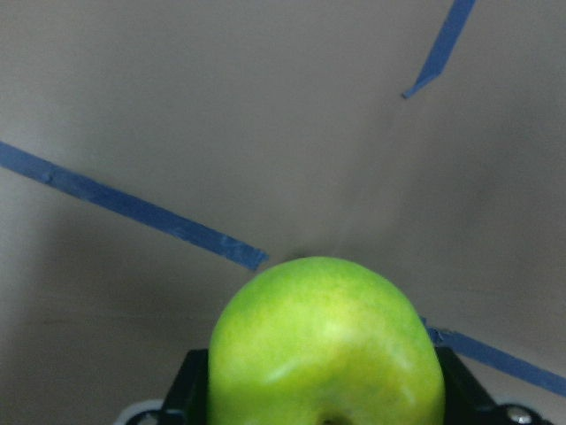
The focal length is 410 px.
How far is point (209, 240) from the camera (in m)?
0.189
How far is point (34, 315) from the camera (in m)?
0.182
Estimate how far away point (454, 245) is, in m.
0.204
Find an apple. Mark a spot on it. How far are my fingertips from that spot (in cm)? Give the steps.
Where the fingertips would meet: at (317, 361), depth ≈ 16.0 cm
Apple: at (319, 343), depth ≈ 11.7 cm
Forward = object depth − fingertip depth = 11.7 − 16.0 = -4.3 cm
Right of the fingertips ≈ -0.3 cm
Down from the fingertips ≈ -2.1 cm
Total distance = √(forward² + right² + down²) = √((-4.3)² + (-0.3)² + (-2.1)²) = 4.8 cm
